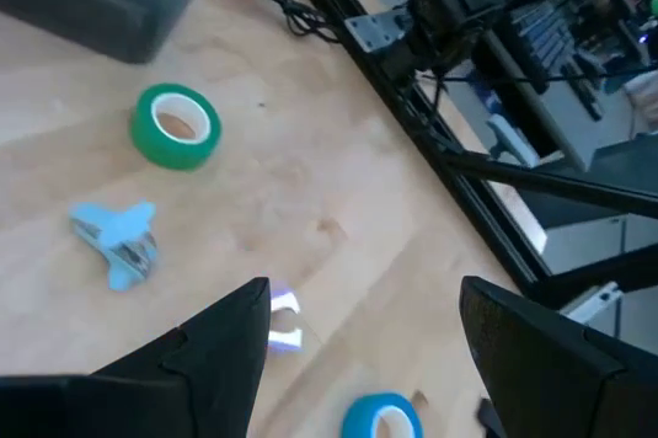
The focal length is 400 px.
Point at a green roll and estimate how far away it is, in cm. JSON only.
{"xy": [169, 138], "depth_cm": 27.7}
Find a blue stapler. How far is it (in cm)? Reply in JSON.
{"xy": [117, 230], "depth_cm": 21.5}
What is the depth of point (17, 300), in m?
0.210
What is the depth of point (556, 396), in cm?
6.8
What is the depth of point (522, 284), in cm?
52.7
